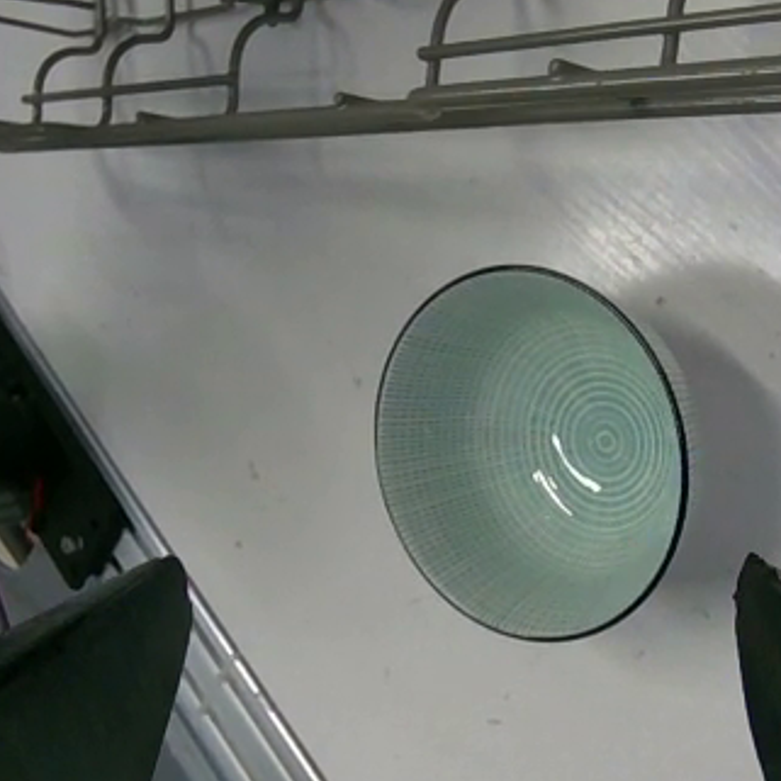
Measured at the fingertips, my distance to the teal bowl @ [529, 409] is 18.4 cm.
To bring the tool in line with the rack @ [86, 8], nudge it left.
The gripper's remaining advance to be level with the rack @ [86, 8] is 38.6 cm.
